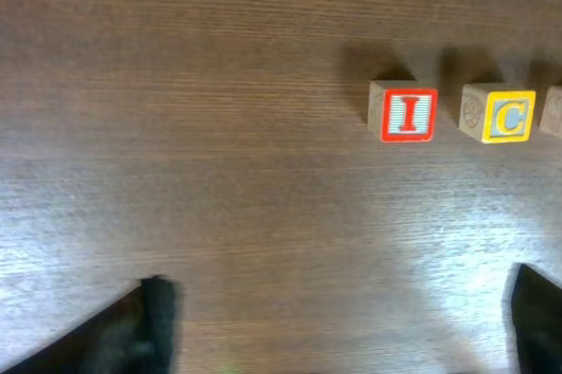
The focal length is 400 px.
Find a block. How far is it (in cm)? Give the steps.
Position in the image: (497, 106)
Opposite edges: (460, 110), (531, 116)
Span in pixels = sqrt((531 - 460)^2 + (116 - 110)^2) = 71 px
True span ≈ 4.0 cm
Depth = focal length * true span / span in pixels = 400 * 4.0 / 71 = 22.5 cm
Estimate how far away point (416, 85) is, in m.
0.238
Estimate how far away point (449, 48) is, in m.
0.238
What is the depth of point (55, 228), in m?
0.237
